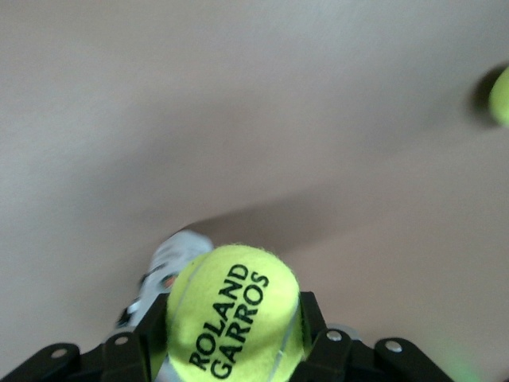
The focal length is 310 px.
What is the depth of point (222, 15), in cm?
29.9
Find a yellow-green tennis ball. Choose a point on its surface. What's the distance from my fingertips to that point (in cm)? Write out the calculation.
Where the fingertips would meet: at (236, 304), depth ≈ 16.4 cm
Yellow-green tennis ball: at (234, 322), depth ≈ 11.6 cm
Ahead = object depth − fingertip depth = 11.6 − 16.4 = -4.8 cm
Right of the fingertips ≈ 0.2 cm
Down from the fingertips ≈ -1.0 cm
Distance = √(ahead² + right² + down²) = √((-4.8)² + 0.2² + (-1.0)²) = 4.9 cm
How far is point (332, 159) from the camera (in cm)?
35.9
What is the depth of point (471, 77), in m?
0.329
